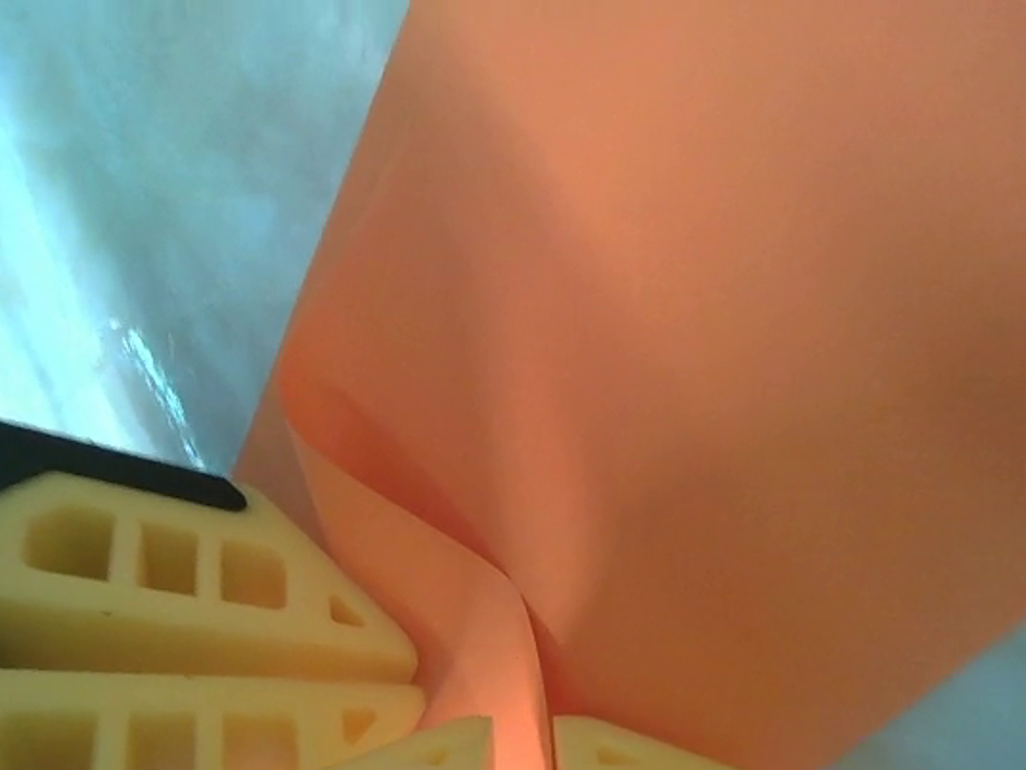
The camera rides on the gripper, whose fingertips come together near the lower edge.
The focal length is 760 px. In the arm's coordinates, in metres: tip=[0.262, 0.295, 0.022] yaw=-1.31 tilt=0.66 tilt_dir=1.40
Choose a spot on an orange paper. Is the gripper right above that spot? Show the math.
Orange paper: at (714, 320)
Going straight down, the gripper lands at: (564, 721)
Error right in the picture: about 0.018 m
Error up in the picture: about 0.053 m
Picture right, in the arm's axes = (cos(yaw), sin(yaw)) = (cos(-1.31), sin(-1.31)) = (0.258, -0.966)
Picture up, in the arm's axes = (-sin(yaw), cos(yaw)) = (0.966, 0.258)
Move = error right * picture right + error up * picture up = 0.018 * (0.258, -0.966) + 0.053 * (0.966, 0.258) = (0.056, -0.004) m
Target = tip + move = (0.262, 0.295) + (0.056, -0.004) = (0.318, 0.291) m
Length of the move = sqrt(0.056^2 + (-0.004)^2) = 0.056 m
Lined up (within 0.02 m)? 0.056 >= 0.02, so no
